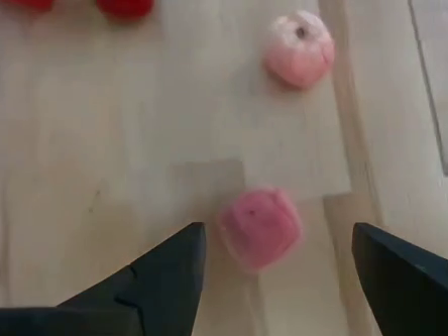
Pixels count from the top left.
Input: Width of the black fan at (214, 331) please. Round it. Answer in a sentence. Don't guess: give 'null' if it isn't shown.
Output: null
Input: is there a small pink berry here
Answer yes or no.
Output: Yes.
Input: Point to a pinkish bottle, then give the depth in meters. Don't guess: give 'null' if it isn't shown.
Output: null
